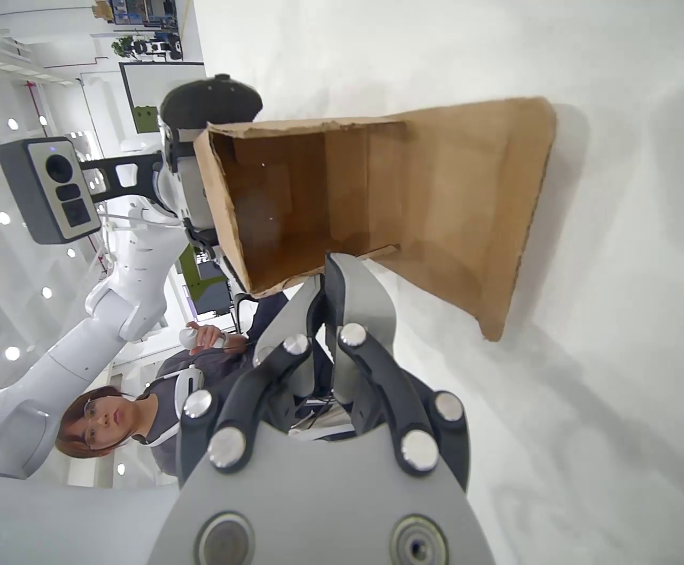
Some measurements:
[request] Give the depth of the point at x=494, y=216 relative to the camera. Measure in mm. Tell me briefly.
[reply] Depth: 86 mm.
[request] which one closer to camera, the point at x=99, y=512 or the point at x=560, y=154? Tell me briefly.
[reply] The nearer one is the point at x=560, y=154.
[request] If I drew a straight line from the point at x=544, y=155 to the point at x=57, y=372, how long would it be? Measure in mm. Tell me briefly.
[reply] My estimate is 644 mm.
[request] Please tell me the depth of the point at x=576, y=444 as seen from the camera. Measure in mm. Tell me briefly.
[reply] It's 79 mm away.
[request] How much distance separates the camera from the point at x=544, y=155? Measure in mm. Tell me briefly.
[reply] Approximately 68 mm.
[request] Could you figure out which of the point at x=355, y=371 and the point at x=57, y=372 is farther away? Tell me briefly.
[reply] It's the point at x=57, y=372.
[request] Distance of the point at x=560, y=154 relative to the point at x=576, y=444? Measure in mm. Tell me briefly.
[reply] Best guess: 97 mm.
